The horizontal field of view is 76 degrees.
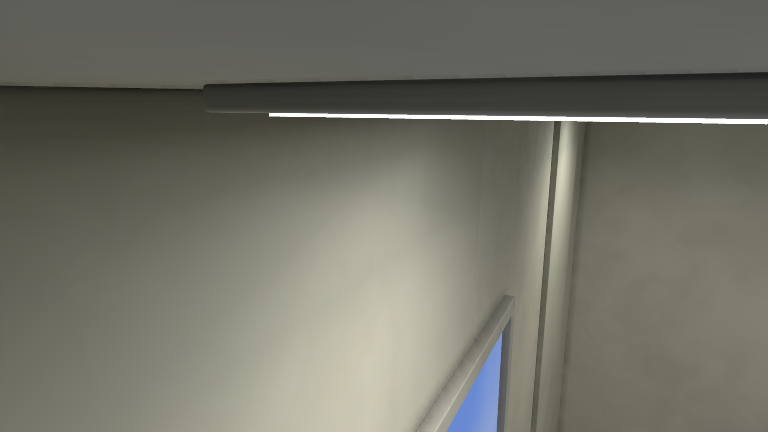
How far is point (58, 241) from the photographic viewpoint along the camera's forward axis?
0.251 m

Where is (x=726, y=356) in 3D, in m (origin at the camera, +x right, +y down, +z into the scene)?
(2.132, 0.874, 3.041)

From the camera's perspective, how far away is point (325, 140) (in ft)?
1.518

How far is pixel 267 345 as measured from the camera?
0.415 m

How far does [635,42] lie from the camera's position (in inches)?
2.26

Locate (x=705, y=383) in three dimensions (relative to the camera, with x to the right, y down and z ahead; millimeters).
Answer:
(2057, 1072, 3127)

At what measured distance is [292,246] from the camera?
0.433 metres

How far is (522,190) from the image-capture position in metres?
1.396

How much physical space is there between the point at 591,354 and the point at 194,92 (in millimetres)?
3624

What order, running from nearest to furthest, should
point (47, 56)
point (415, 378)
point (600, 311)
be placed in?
1. point (47, 56)
2. point (415, 378)
3. point (600, 311)

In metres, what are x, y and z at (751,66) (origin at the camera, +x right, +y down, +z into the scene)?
(0.078, -0.032, 0.104)

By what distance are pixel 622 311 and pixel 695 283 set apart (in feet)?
1.526

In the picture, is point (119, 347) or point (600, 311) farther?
point (600, 311)

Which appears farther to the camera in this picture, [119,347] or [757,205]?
[757,205]

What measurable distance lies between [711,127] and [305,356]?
3.138 m

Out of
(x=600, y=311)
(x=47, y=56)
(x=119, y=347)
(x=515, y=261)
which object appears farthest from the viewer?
(x=600, y=311)

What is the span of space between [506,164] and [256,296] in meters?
0.895

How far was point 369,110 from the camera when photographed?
6.96 inches

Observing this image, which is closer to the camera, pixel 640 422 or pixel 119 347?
pixel 119 347

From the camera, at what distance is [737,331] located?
298.5 centimetres

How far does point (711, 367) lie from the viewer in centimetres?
309.2

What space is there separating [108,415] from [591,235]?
3.335 meters

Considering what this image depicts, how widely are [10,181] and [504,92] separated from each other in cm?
22.7
